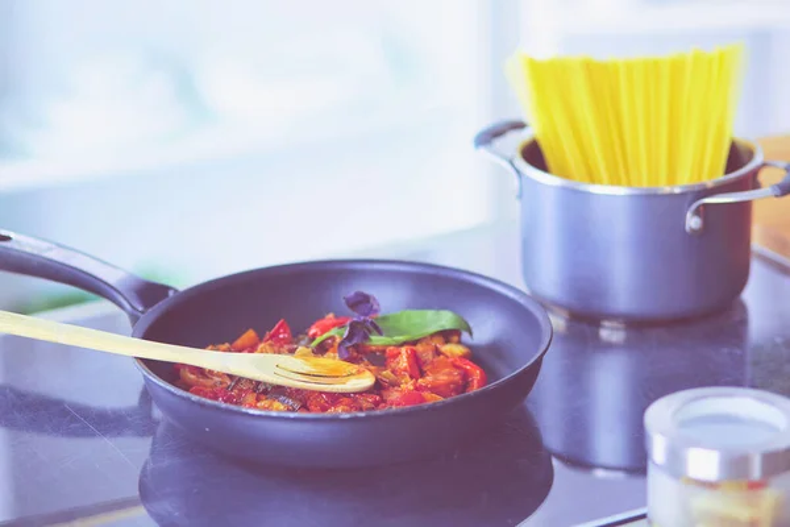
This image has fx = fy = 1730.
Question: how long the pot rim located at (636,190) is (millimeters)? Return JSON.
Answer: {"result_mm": 179}

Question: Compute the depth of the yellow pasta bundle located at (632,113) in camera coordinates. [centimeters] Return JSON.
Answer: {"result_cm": 130.5}

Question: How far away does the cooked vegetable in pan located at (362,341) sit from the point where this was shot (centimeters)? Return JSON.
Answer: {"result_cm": 119.0}

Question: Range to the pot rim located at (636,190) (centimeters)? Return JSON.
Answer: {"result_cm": 123.5}

